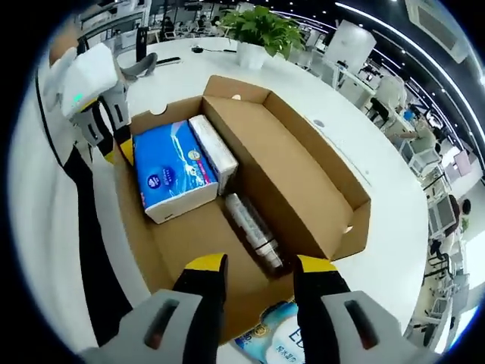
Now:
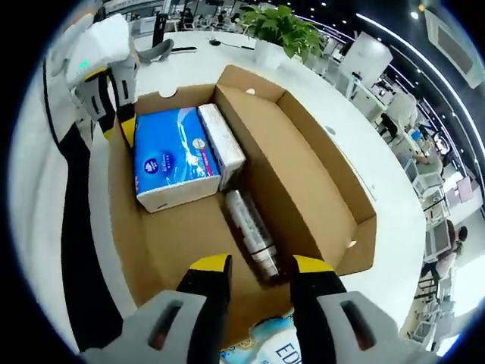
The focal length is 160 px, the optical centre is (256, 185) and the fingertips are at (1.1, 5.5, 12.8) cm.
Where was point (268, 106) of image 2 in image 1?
[255, 109]
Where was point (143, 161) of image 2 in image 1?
[146, 178]
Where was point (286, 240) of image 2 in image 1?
[284, 233]
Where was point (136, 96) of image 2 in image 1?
[130, 118]
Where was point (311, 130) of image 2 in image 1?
[299, 126]
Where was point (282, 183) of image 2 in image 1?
[273, 182]
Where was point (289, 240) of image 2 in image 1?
[287, 232]
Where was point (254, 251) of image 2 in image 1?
[257, 246]
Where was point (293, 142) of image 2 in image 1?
[281, 141]
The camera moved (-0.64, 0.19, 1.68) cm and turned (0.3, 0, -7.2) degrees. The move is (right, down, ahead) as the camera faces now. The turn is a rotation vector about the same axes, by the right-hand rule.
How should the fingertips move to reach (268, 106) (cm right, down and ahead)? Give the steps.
In image 1: (255, 109)
Lens distortion: small
Corrected for the turn = (255, 109) rotated by (-0.3, 0, 7.2) degrees = (264, 110)
Disparity in x = 264 - 268 = -4 px, too small to triangulate
Estimated depth: about 26.8 cm
Right of the camera: about 2.3 cm
Down from the camera: about -14.5 cm
From the fingertips = (right, down, depth) - fingertips = (2.3, -14.5, 26.8) - (1.1, 5.5, 12.8) = (1.2, -20.0, 14.0) cm
Would the fingertips close on that exact spot? no
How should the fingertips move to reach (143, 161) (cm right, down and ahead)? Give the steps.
In image 1: (146, 178)
Lens distortion: too large to triangulate
Estimated depth: about 14.4 cm
Right of the camera: about -12.5 cm
Down from the camera: about -2.6 cm
From the fingertips = (right, down, depth) - fingertips = (-12.5, -2.6, 14.4) - (1.1, 5.5, 12.8) = (-13.6, -8.1, 1.6) cm
Would the fingertips close on that exact spot? no
